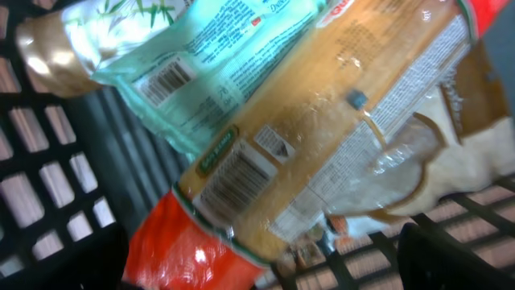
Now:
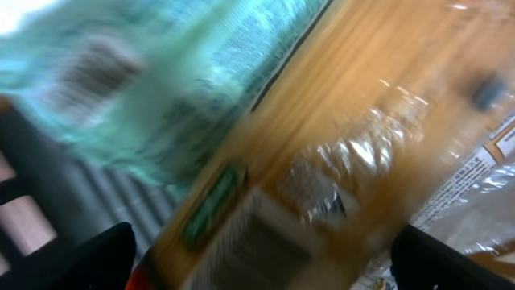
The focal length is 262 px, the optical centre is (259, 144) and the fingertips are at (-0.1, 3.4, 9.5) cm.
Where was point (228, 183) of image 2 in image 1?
[228, 138]
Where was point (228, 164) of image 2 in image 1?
[229, 128]
